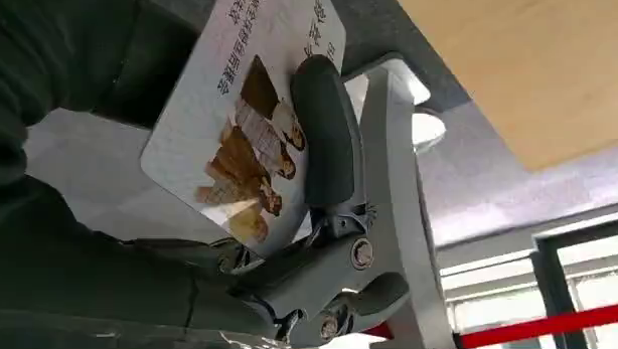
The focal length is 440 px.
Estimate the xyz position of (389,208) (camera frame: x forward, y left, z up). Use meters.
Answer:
(1.230, -0.229, -0.098)

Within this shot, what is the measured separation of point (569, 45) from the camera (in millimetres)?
343

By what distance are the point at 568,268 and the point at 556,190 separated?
109.8cm

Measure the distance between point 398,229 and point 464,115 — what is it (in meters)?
0.78

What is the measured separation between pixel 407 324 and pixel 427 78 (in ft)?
2.78

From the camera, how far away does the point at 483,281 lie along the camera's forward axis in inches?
142.92

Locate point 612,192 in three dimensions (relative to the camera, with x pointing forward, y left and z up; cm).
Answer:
(254.7, -185.4, -11.1)

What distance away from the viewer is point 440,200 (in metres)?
2.51

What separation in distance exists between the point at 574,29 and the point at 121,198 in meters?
2.19

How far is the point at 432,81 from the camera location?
152.5cm

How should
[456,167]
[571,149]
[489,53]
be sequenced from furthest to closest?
[456,167] → [571,149] → [489,53]

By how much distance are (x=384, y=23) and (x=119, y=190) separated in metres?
1.50

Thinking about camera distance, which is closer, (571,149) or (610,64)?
(610,64)

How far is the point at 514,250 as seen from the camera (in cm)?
301.8

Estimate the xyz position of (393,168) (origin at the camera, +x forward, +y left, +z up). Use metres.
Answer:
(1.316, -0.257, 0.018)

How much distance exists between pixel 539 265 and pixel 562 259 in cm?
17.1

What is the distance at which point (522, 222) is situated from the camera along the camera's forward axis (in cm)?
293.8

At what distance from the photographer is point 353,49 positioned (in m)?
1.36

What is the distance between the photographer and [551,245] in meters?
3.20

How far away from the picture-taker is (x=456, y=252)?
328.4 cm

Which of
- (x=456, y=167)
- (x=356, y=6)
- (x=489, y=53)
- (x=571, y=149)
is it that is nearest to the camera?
(x=489, y=53)

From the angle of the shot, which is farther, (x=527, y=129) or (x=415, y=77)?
(x=415, y=77)

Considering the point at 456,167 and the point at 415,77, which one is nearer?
the point at 415,77
